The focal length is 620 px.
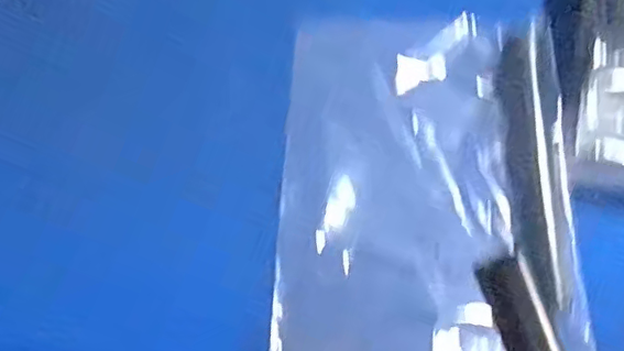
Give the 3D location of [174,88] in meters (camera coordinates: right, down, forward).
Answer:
(-0.142, -0.090, 0.663)

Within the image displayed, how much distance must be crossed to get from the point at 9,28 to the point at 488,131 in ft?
1.448

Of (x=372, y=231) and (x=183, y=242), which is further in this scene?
(x=183, y=242)

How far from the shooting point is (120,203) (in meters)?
0.663

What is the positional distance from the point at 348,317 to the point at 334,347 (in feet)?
0.074

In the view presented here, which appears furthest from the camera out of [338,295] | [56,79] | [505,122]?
[56,79]

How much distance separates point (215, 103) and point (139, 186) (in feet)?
0.385

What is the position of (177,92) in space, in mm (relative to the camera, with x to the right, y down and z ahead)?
(-139, -85, 664)

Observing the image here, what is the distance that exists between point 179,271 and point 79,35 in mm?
256

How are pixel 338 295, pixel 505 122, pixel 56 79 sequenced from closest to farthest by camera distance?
pixel 338 295 < pixel 505 122 < pixel 56 79

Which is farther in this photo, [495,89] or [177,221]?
[177,221]

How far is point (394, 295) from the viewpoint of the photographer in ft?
1.412

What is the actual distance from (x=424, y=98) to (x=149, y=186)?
1.034ft

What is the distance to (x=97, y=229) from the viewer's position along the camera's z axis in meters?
0.660

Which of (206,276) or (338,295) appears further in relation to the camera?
(206,276)

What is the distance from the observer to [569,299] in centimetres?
41.4

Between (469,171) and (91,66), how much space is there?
0.386 metres

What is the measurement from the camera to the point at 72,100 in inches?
24.92

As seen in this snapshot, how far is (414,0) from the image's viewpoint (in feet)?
2.173

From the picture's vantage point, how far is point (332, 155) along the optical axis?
1.597 ft

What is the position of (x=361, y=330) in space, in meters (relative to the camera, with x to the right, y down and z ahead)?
(0.034, 0.108, 0.423)

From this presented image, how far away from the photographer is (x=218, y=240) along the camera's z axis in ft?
2.206

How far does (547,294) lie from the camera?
1.392ft
